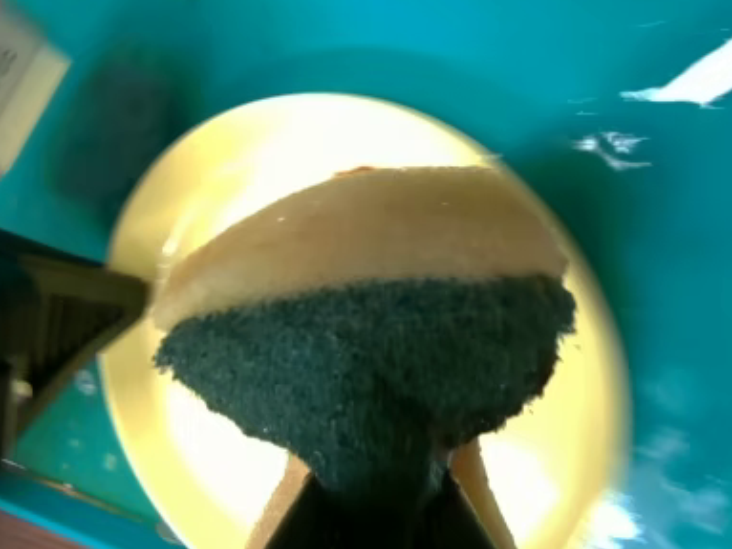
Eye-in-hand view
[request] In the wrist view, how should the gripper be shifted to sit in line with the pale yellow-green plate seen at column 283, row 140?
A: right 3.2 centimetres; up 1.9 centimetres
B: left 3.2 centimetres; up 1.9 centimetres
[reply] B
[request] How far does the hand have to reach forward to get level with the pale yellow-green plate seen at column 283, row 140?
A: 4.1 centimetres
B: 7.3 centimetres
C: 13.1 centimetres
D: 2.3 centimetres
[reply] C
